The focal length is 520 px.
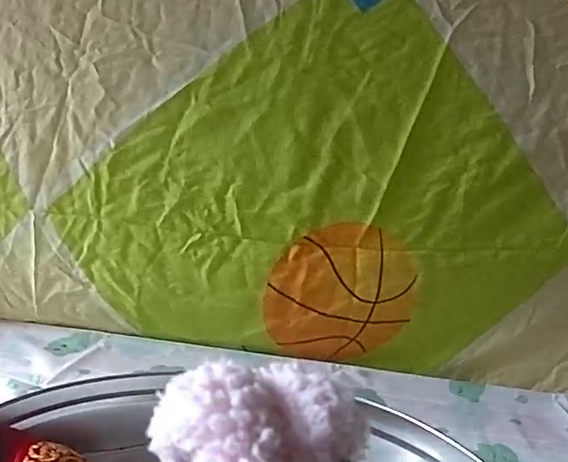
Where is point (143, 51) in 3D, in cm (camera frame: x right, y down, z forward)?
(-13.1, -17.7, 46.5)

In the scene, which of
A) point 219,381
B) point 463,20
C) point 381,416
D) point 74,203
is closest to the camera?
point 219,381

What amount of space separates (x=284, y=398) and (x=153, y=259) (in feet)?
1.32

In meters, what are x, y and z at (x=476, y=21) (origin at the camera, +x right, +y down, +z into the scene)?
(0.180, -0.208, 0.443)

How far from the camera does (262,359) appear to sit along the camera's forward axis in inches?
19.81

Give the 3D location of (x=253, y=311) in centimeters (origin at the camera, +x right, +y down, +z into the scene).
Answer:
(-3.0, 7.8, 49.8)

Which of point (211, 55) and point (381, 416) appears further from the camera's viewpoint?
point (211, 55)

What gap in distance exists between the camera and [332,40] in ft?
1.49

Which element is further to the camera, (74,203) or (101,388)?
(74,203)

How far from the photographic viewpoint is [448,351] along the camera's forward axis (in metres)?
0.51

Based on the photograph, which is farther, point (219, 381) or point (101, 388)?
point (101, 388)

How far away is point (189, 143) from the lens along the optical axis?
473 mm

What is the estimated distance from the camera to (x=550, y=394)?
487 mm

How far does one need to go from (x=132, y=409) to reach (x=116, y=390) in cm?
1.6

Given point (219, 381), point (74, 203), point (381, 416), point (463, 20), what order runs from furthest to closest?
point (74, 203), point (463, 20), point (381, 416), point (219, 381)

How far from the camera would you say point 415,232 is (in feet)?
1.54

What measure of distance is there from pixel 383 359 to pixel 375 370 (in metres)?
0.01

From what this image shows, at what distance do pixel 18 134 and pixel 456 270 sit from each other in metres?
0.46

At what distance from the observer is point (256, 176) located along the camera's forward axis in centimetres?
47.3

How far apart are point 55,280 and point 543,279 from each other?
50.6 cm

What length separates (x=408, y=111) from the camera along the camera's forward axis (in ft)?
1.50

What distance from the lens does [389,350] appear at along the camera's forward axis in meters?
0.50

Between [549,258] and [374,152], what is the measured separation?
0.20 metres
